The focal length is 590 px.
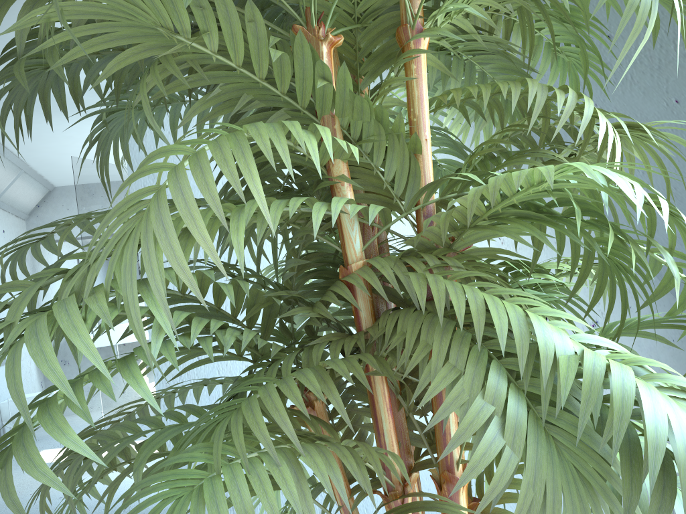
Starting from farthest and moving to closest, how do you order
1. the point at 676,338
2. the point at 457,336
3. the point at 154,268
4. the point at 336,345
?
the point at 676,338 → the point at 336,345 → the point at 457,336 → the point at 154,268

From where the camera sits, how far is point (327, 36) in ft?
2.04

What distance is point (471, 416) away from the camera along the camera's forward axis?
442 mm

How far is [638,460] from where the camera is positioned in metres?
0.43

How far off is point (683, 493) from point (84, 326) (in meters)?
0.40

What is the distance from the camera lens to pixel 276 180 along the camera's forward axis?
3.01ft

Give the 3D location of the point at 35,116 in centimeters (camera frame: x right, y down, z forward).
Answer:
(-85, -39, 164)

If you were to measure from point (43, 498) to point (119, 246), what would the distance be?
29cm

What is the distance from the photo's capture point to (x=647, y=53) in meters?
1.38

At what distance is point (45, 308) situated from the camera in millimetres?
482

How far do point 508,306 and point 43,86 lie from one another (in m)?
0.57

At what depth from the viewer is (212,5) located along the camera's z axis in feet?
2.10

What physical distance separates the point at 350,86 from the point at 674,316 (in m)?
0.47

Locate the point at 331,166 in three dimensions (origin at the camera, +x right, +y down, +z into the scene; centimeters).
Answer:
(-1, -10, 64)

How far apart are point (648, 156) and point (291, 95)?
133cm

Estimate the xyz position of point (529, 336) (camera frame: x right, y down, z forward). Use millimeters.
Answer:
(147, 63, 467)

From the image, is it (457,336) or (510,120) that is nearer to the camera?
(457,336)

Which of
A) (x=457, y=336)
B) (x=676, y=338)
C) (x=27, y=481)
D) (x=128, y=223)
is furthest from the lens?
(x=676, y=338)

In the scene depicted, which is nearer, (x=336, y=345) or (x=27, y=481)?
(x=336, y=345)

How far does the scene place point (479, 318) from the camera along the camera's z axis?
490 millimetres

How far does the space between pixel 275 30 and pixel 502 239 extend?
120 centimetres

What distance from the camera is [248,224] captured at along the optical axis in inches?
24.8

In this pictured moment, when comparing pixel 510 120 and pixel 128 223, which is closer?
pixel 128 223
